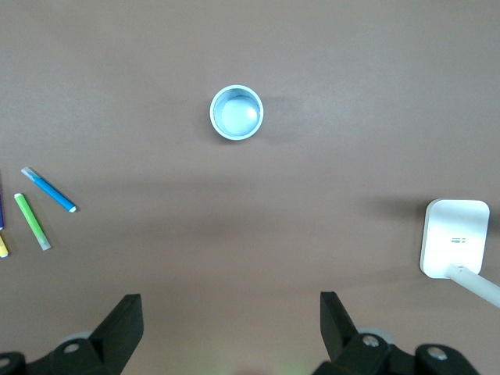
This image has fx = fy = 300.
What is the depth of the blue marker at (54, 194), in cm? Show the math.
Real span ≈ 14.0 cm
Endpoints: (23, 168), (75, 211)
Span in the image = √((75 - 23)² + (211 - 168)²) = 67 px
Depth = focal length · real span / span in the image = 300 · 14.0 / 67 = 62.7 cm
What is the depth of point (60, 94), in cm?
60.3
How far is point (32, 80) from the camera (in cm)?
60.0
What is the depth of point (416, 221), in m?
0.624
